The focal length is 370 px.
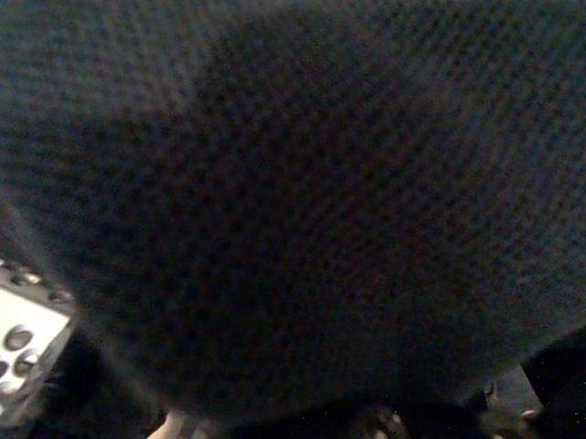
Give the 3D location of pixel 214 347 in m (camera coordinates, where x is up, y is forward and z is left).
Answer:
(-0.022, 0.061, 0.013)

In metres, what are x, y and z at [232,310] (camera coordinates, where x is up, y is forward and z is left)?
(-0.016, 0.061, 0.010)

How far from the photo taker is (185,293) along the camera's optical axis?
0.060 m

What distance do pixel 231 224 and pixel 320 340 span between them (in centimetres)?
2.6

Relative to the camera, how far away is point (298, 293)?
63 mm

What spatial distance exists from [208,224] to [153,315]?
1.8cm

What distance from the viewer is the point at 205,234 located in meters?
0.060

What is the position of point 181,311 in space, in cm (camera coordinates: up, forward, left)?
(-1.6, 6.1, 1.8)

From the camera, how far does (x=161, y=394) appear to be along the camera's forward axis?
6.2 cm

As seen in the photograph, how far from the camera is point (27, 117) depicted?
55mm

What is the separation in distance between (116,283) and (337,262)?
37mm

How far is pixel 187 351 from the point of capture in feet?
0.201

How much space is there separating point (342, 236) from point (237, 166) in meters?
0.021

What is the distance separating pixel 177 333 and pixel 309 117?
42 mm

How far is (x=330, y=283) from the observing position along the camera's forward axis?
65 mm

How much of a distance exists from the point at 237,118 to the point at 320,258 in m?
0.027

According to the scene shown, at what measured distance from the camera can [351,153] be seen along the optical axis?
62 millimetres

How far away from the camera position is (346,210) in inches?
2.51
